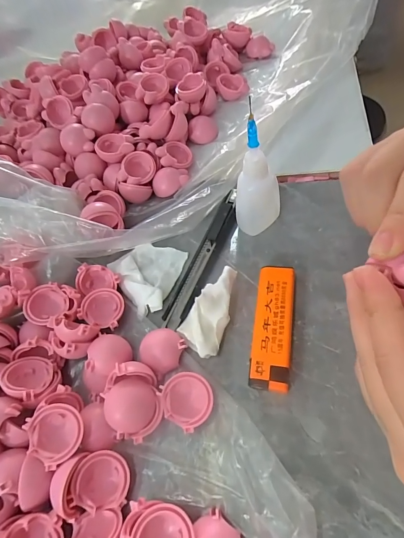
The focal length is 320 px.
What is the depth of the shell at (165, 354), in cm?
20.8
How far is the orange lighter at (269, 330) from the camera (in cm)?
20.6
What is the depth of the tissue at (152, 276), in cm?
24.5
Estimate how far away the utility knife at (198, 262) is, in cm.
24.3
